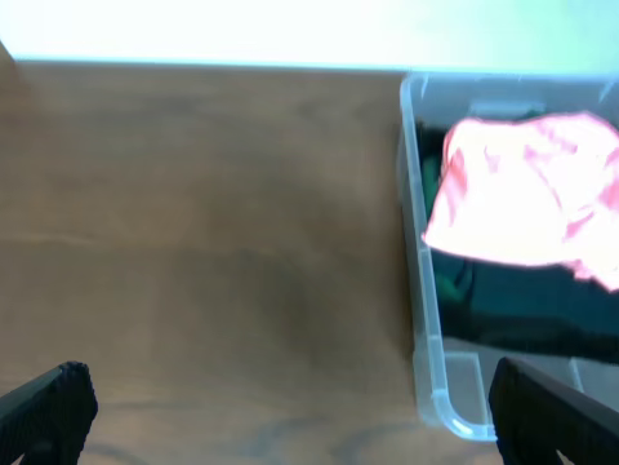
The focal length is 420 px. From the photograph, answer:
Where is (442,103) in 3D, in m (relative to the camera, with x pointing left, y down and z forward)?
(-0.160, -0.155, 0.517)

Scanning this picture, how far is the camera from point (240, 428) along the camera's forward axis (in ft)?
1.415

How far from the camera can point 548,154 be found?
0.386 metres

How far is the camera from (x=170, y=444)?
42.2 cm

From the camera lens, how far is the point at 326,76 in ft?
2.253

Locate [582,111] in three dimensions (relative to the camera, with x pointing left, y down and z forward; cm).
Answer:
(-31.9, -14.2, 51.1)

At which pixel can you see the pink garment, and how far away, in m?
(548, 194), 0.356 m

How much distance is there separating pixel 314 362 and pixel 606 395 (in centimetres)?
30.1

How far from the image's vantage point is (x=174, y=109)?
0.649 metres

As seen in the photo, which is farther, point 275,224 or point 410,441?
point 275,224

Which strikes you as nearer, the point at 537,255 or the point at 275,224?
the point at 537,255

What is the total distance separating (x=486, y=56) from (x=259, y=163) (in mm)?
396

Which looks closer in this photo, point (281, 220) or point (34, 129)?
point (281, 220)

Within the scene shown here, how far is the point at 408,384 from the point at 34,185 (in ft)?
1.859

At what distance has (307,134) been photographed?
2.049 ft

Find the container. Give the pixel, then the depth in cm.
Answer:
[432, 386], 33.9 cm

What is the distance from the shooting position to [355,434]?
16.99 inches

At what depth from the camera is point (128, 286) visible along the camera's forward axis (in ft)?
1.655

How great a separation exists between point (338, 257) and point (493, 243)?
0.209m
